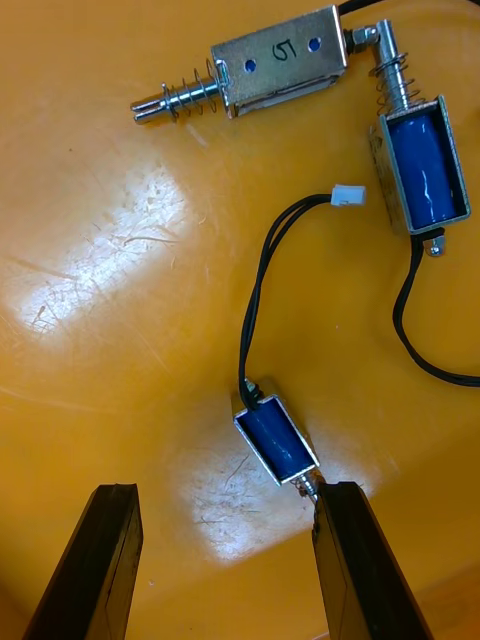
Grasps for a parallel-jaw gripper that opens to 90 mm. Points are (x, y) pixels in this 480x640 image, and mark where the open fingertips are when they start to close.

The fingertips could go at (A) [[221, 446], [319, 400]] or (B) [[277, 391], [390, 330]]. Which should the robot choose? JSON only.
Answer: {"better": "A", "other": "finger_hits_object"}

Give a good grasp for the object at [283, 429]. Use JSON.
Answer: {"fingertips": [[215, 448], [321, 393]]}

